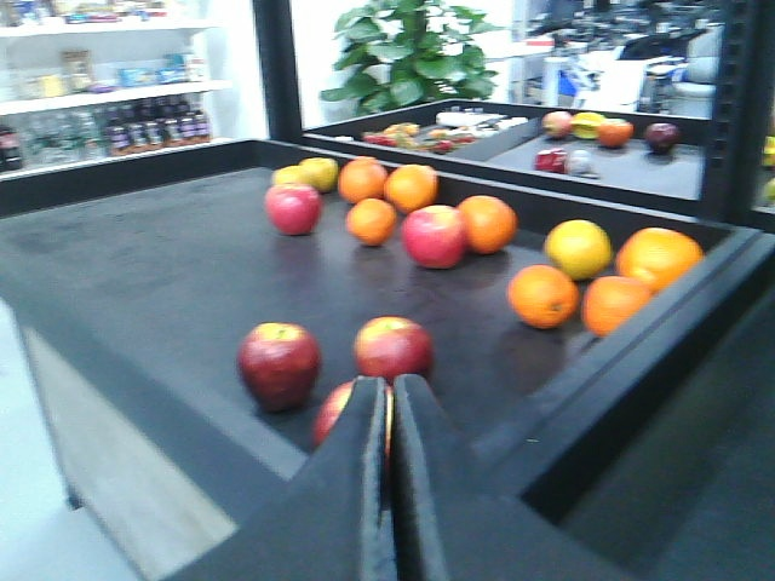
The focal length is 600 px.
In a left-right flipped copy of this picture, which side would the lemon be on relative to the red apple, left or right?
left
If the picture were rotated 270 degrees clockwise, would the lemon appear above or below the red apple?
above
